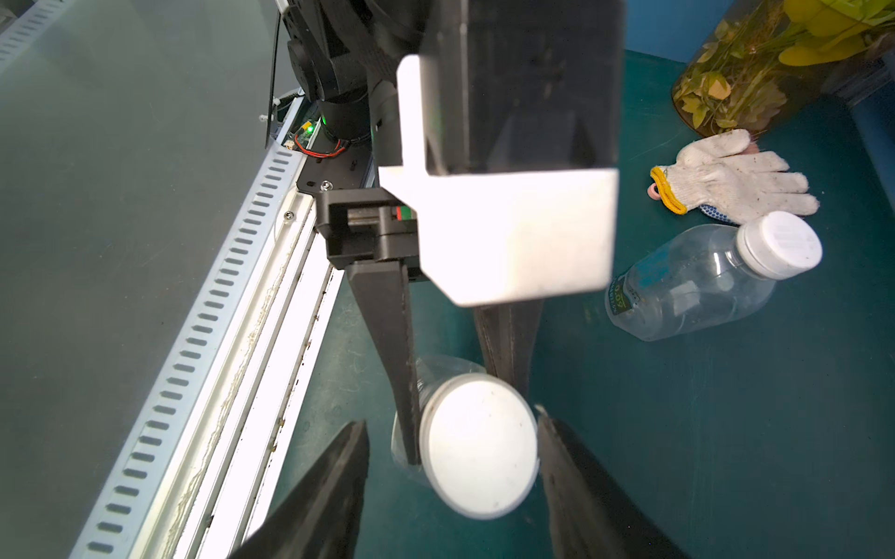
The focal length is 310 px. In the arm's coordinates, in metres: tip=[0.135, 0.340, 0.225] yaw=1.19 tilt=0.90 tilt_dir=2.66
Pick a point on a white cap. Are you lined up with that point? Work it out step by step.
White cap: pixel (478, 450)
Going straight down, the gripper lands at: (446, 438)
Offset right in the image: about 0.011 m
Offset up in the image: about -0.003 m
Image right, in the arm's axes = (cos(yaw), sin(yaw)) = (cos(1.19), sin(1.19)) = (0.372, 0.928)
Image up, in the arm's axes = (-sin(yaw), cos(yaw)) = (-0.928, 0.372)
Move = offset right * image right + offset up * image up = 0.011 * (0.372, 0.928) + (-0.003) * (-0.928, 0.372) = (0.007, 0.009) m
Goal = tip + move = (0.135, 0.340) + (0.007, 0.009) = (0.142, 0.349) m
Length of the move = sqrt(0.007^2 + 0.009^2) = 0.011 m
Lined up (within 0.02 m)? 0.011 < 0.02, so yes
